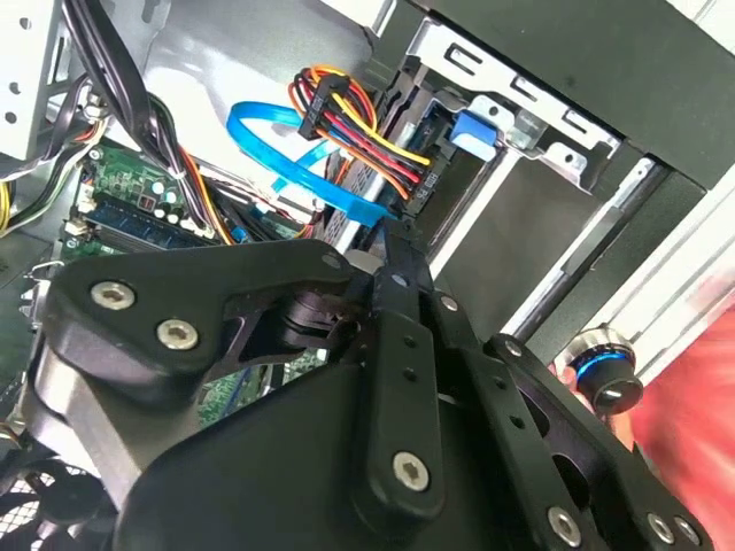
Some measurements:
what depth is the spot at pixel (298, 464) at
Answer: about 6 cm
What's nearer the camera in this picture, the spot at pixel (656, 349) or the spot at pixel (211, 69)?
Answer: the spot at pixel (211, 69)
Of the spot at pixel (424, 488) and the spot at pixel (286, 248), which has the smaller depth?
Answer: the spot at pixel (424, 488)
Depth reading at the spot at pixel (629, 270)?
Answer: about 18 cm
Distance of the spot at pixel (202, 363) from the lens?
Answer: about 7 cm
Give the 3D distance separating the spot at pixel (656, 349) and the spot at pixel (629, 270).
Answer: about 33 cm
